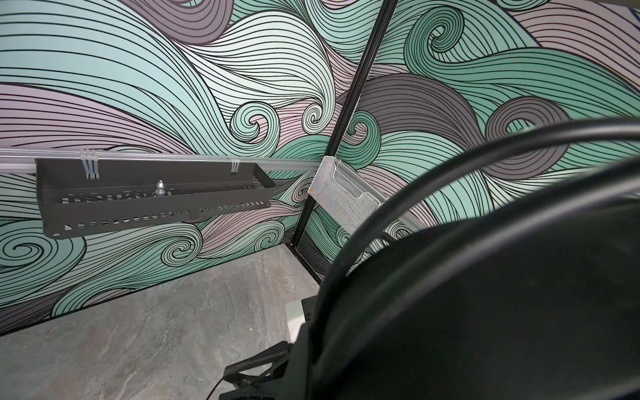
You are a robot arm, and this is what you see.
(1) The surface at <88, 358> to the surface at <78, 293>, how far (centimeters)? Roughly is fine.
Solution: About 16 centimeters
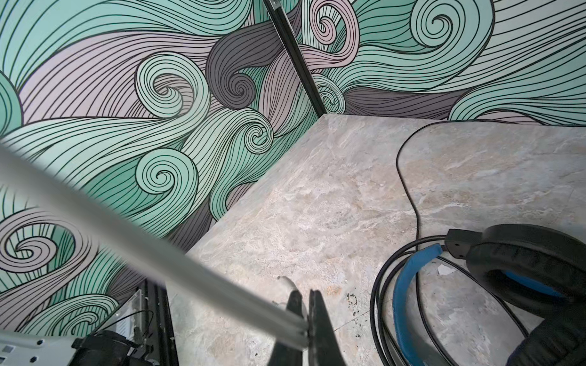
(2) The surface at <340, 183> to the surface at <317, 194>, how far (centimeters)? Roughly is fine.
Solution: About 6 centimeters
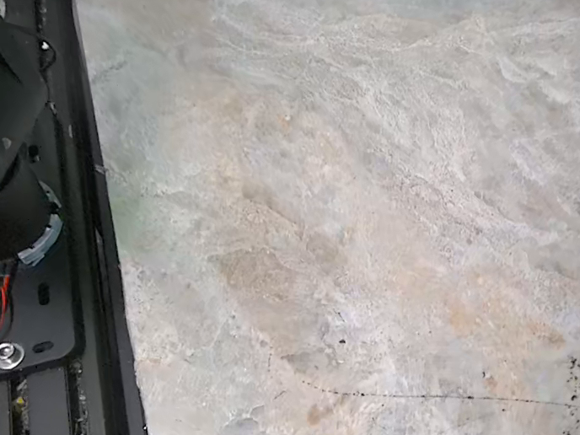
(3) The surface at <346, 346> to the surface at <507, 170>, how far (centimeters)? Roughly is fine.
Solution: About 21 centimeters
